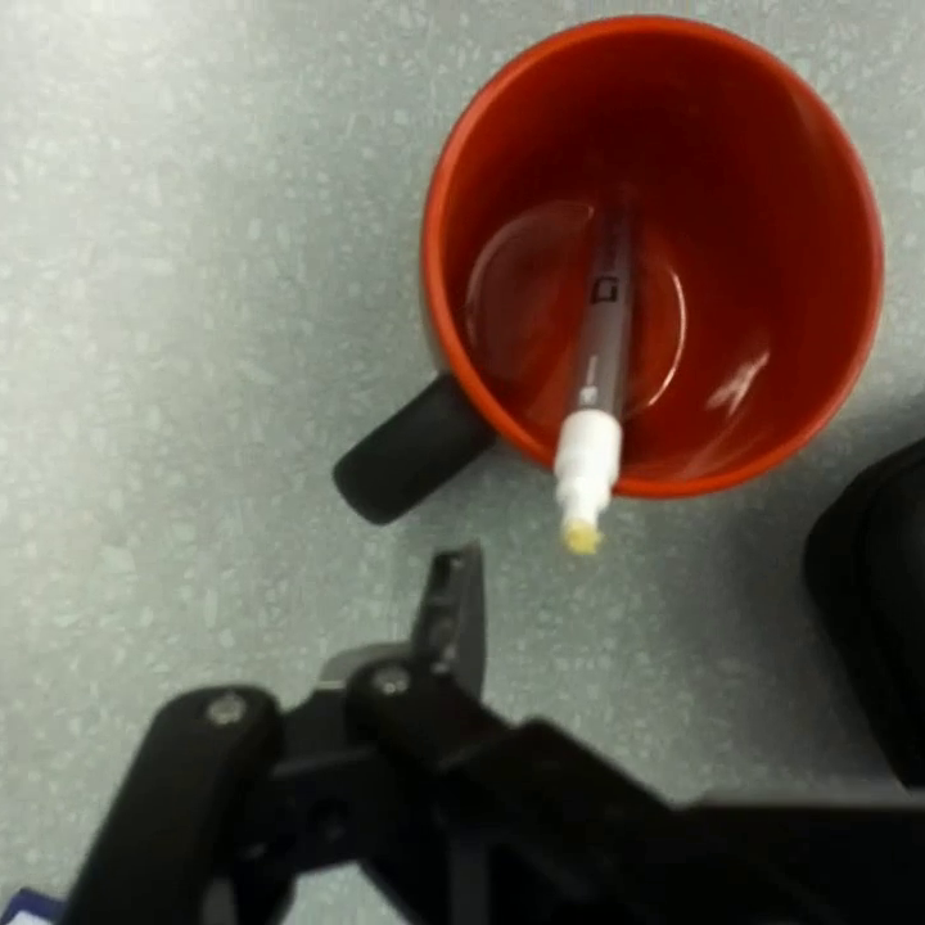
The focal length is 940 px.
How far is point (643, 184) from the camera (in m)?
0.232
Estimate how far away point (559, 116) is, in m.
0.197
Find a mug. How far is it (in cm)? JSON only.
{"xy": [648, 111], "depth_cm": 20.0}
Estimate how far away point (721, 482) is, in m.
0.174
